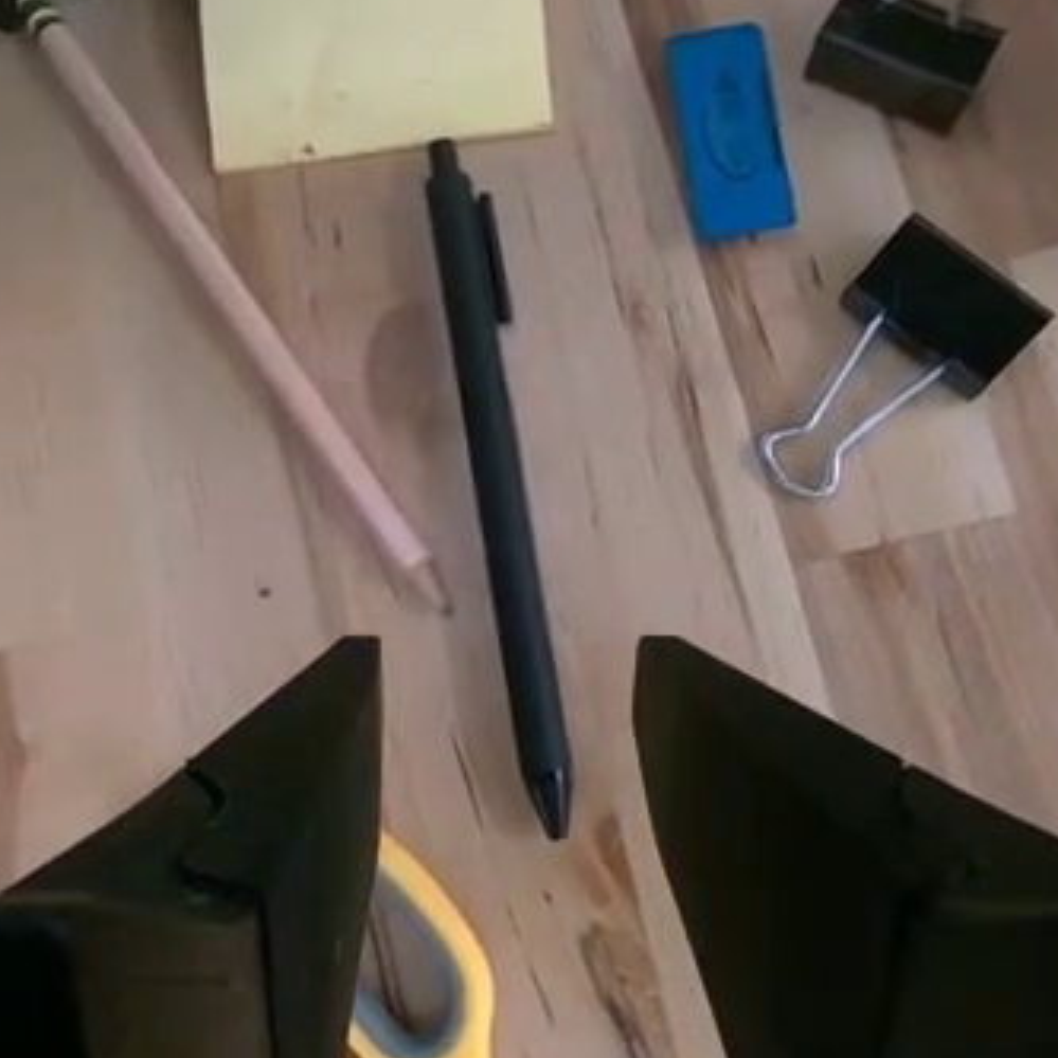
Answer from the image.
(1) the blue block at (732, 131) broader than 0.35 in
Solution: Yes
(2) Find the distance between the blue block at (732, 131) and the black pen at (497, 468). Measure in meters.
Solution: 0.085 m
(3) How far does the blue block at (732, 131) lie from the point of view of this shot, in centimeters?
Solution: 21.2 cm
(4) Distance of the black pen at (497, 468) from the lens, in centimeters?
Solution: 20.7 cm
